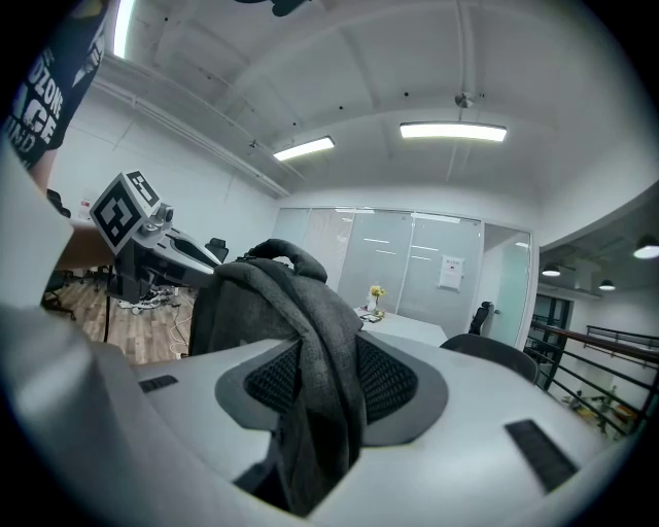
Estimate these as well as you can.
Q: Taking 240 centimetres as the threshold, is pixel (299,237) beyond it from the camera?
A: yep
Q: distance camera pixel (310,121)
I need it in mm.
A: 2342 millimetres
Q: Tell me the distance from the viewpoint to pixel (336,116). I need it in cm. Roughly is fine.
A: 214 centimetres
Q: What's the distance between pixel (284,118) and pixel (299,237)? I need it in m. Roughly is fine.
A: 2.54 metres
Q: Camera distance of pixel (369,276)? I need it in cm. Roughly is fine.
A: 262 centimetres
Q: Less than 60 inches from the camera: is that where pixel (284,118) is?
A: nope
